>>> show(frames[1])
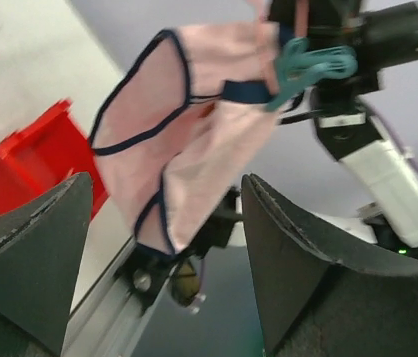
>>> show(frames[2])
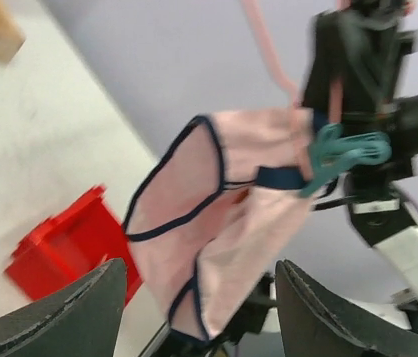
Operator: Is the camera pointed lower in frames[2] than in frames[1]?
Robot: No.
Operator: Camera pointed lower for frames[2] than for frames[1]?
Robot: No.
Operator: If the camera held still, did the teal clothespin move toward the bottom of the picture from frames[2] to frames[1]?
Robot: No.
